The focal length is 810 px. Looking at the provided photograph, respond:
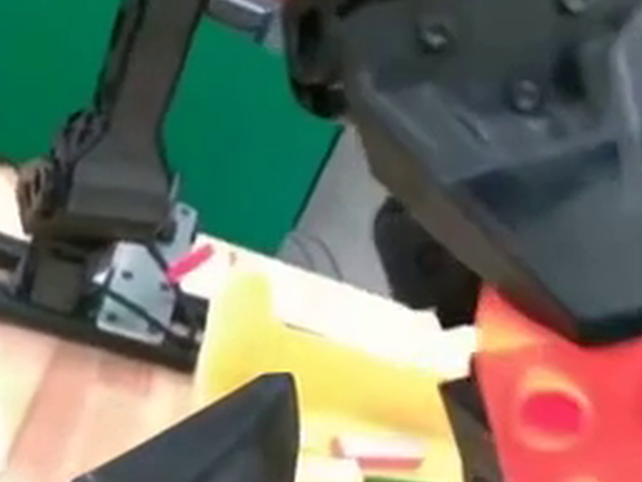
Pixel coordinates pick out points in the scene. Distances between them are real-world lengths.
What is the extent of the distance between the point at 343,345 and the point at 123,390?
0.541 feet

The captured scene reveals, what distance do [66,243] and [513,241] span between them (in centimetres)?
56.3

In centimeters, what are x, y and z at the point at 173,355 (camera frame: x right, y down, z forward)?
(-11.1, 9.0, 66.5)

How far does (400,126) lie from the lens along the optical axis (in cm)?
12.4

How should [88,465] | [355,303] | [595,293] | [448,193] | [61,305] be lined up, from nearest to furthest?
1. [595,293]
2. [448,193]
3. [88,465]
4. [61,305]
5. [355,303]

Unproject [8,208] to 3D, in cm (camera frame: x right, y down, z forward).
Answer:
(-25.5, -2.6, 74.7)

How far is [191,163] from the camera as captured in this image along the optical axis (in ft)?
5.42

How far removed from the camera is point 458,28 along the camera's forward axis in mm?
131

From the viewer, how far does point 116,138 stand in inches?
22.20

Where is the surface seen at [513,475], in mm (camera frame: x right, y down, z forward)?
(23, 28, 94)

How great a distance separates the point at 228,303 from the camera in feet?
1.91

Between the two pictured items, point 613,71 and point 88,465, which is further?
point 88,465

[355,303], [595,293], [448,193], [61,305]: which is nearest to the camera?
[595,293]

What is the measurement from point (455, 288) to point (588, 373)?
3.65 inches

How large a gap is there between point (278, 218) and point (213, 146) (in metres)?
0.20

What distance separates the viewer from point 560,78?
128mm

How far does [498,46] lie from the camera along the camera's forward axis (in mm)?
130

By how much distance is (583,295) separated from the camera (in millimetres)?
86

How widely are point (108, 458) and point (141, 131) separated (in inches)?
8.75

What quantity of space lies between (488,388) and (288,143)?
156.9 centimetres

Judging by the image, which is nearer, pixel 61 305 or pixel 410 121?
pixel 410 121

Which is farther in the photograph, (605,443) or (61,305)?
(61,305)

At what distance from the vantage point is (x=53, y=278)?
2.085ft
